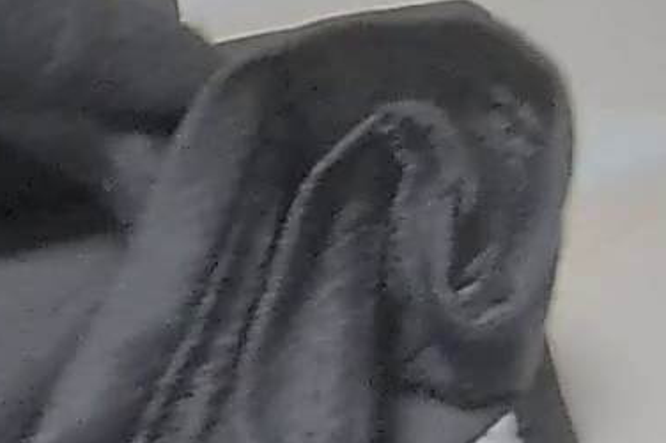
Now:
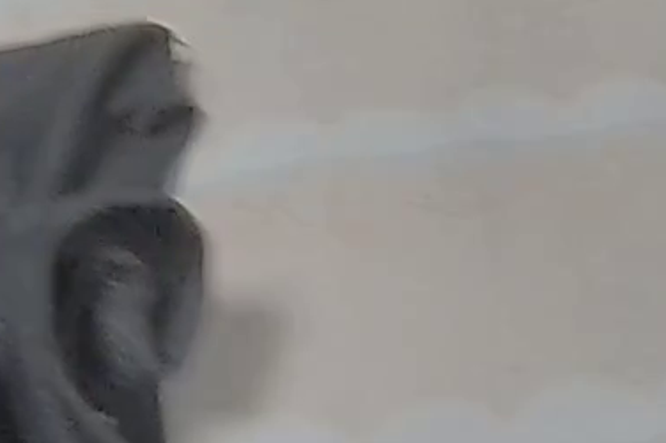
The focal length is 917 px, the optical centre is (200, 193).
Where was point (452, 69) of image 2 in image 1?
out of view
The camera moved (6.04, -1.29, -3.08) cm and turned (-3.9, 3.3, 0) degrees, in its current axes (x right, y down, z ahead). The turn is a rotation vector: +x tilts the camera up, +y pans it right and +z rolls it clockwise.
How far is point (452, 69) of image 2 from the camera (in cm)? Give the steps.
Same point in image 1: out of view, so can't triangulate
Depth ≈ 22.2 cm
